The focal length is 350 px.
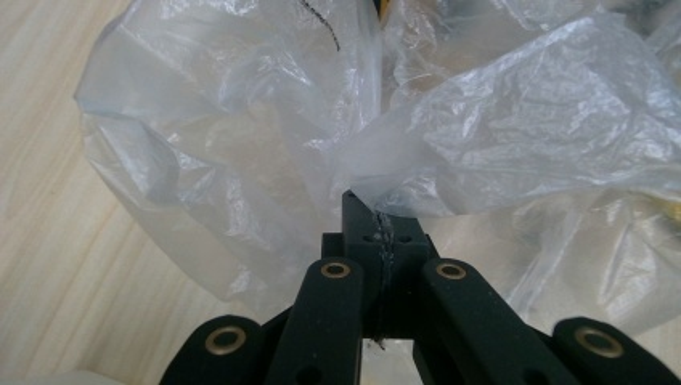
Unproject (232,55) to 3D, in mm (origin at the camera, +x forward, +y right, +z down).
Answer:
(173, -54, -68)

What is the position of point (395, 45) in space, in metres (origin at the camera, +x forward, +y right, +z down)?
(0.176, 0.028, -0.075)

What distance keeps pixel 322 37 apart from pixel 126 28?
0.311ft

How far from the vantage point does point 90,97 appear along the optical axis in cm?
17.2

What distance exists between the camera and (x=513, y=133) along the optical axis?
9.8 cm

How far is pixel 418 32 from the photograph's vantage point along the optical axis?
0.178 meters

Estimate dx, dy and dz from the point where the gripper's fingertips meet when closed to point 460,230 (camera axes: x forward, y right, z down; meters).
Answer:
(0.060, 0.050, 0.011)

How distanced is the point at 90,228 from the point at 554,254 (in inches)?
9.18

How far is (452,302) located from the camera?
0.064m

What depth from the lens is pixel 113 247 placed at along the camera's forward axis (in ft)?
0.577

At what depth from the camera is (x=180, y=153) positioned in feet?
0.567

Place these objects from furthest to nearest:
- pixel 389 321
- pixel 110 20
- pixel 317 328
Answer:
pixel 110 20 → pixel 389 321 → pixel 317 328

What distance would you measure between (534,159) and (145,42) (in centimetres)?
17.7

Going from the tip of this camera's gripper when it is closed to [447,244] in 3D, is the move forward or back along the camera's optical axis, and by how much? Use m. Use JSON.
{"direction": "forward", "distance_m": 0.060}

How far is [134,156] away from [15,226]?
0.081 metres

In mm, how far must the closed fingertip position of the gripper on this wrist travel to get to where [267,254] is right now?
74

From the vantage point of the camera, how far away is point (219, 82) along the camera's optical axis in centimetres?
17.2

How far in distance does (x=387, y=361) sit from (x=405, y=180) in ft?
0.295

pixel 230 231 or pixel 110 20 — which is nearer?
pixel 230 231

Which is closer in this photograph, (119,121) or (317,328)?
(317,328)

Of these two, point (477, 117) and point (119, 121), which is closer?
point (477, 117)

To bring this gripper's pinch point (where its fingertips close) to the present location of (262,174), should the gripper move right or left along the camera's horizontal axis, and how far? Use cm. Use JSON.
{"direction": "left", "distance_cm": 4.8}

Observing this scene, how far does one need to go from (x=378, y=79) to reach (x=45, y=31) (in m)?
0.213

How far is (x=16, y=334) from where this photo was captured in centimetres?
16.7

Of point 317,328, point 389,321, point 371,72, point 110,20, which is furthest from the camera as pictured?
point 110,20

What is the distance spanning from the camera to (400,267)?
0.082m

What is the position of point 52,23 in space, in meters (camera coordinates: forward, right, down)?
(0.217, -0.181, -0.106)
